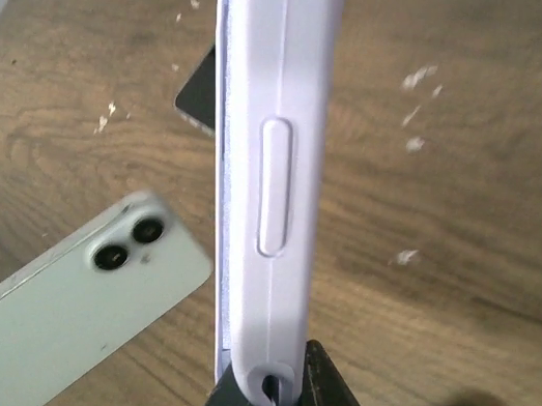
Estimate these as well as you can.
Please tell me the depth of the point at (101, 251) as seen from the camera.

6.3 inches

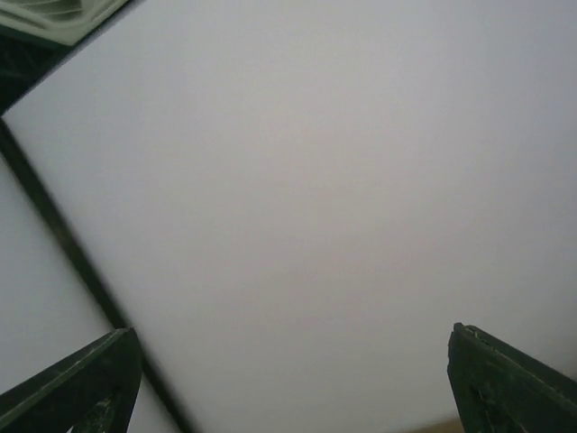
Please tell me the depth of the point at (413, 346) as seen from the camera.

25.4 inches

